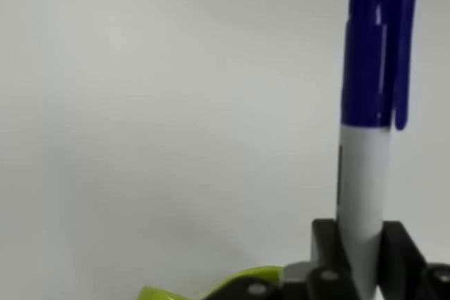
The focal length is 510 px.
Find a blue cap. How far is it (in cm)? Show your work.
Position in the image: (381, 7)
Endpoints: (345, 55), (409, 59)
Apparent span = √((409 - 345)² + (59 - 55)²) = 64 px
Real span ≈ 1.8 cm
Depth = focal length · real span / apparent span = 510 · 1.8 / 64 = 14.3 cm
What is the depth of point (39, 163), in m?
0.36
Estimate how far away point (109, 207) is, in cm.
36.1
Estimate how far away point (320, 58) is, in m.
0.39
